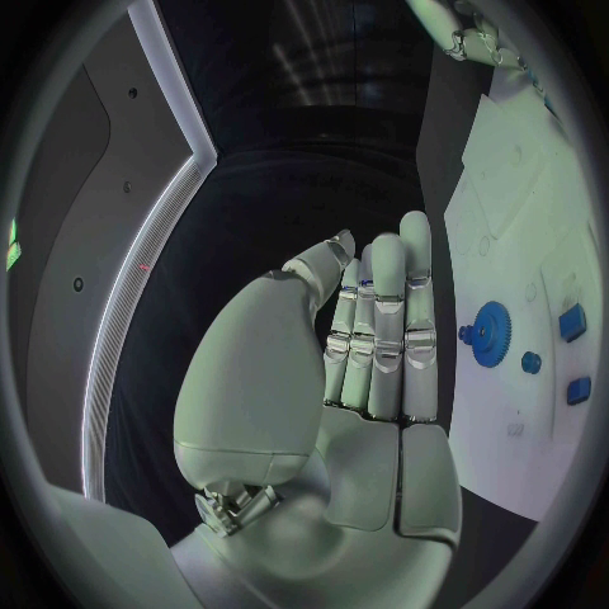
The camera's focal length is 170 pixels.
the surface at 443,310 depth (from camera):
29.1 cm
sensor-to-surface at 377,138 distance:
80.8 cm
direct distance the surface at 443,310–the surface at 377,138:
97.6 cm
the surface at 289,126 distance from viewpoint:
90.8 cm
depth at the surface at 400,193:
72.9 cm
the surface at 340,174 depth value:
83.2 cm
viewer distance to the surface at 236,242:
85.1 cm
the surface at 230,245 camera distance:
85.6 cm
